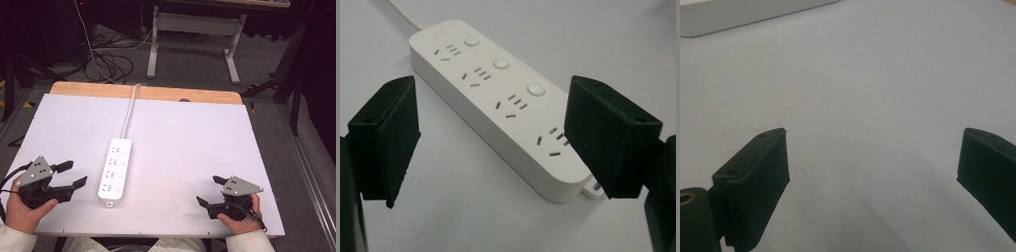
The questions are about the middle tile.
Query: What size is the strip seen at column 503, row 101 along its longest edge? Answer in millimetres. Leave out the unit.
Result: 218
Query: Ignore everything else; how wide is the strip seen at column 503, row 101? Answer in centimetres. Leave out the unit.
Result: 7.5
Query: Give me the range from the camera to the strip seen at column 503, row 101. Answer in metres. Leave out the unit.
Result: 0.209
